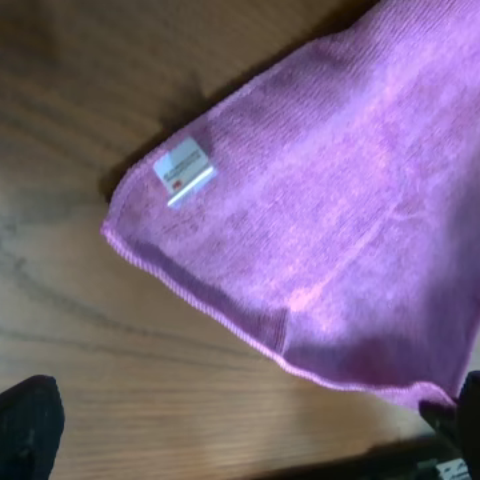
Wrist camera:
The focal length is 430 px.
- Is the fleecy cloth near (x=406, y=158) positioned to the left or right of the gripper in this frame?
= right
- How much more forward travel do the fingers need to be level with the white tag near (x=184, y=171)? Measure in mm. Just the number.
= 107
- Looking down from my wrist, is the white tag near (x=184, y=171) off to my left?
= yep
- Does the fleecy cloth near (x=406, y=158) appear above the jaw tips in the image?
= yep
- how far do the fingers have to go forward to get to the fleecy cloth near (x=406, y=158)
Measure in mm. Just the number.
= 170
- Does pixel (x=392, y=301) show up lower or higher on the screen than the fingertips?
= higher
